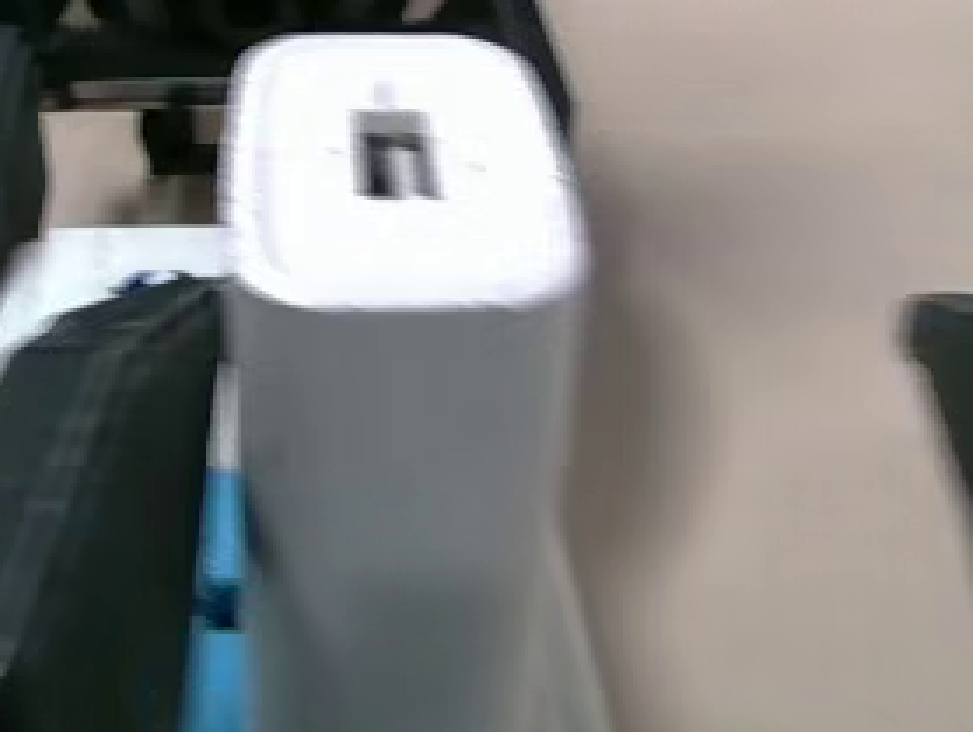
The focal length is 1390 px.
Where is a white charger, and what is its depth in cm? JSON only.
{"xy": [404, 222], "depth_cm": 9.7}
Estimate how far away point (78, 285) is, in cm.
15.8
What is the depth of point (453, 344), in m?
0.092
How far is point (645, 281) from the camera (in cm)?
22.4
